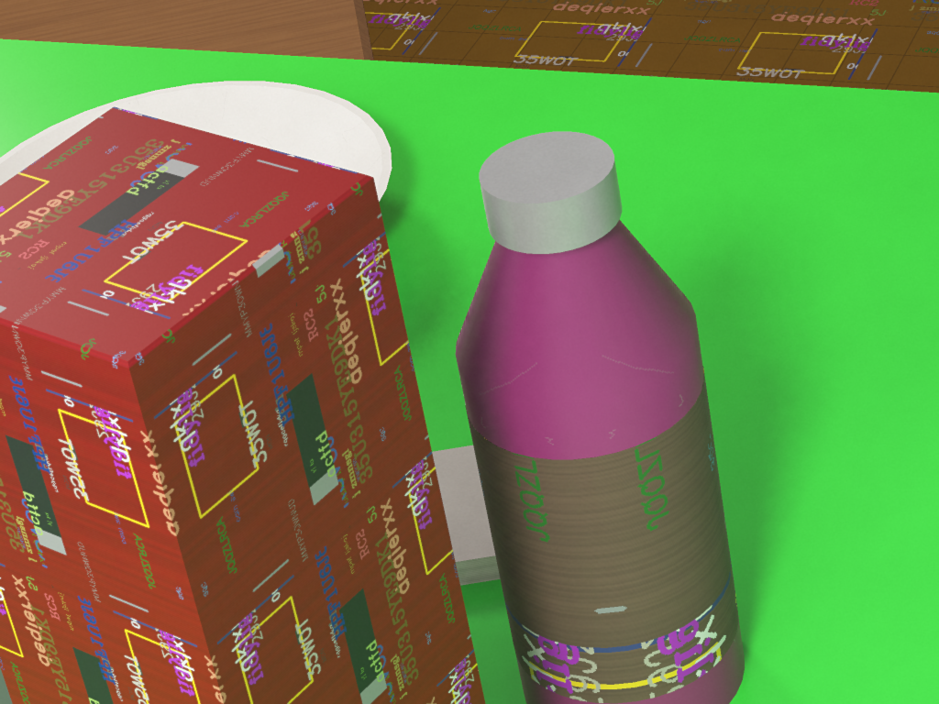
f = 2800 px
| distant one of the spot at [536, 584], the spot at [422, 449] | The spot at [536, 584]. |
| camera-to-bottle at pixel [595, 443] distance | 62.2 centimetres. |
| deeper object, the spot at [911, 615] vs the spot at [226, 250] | The spot at [911, 615]. |
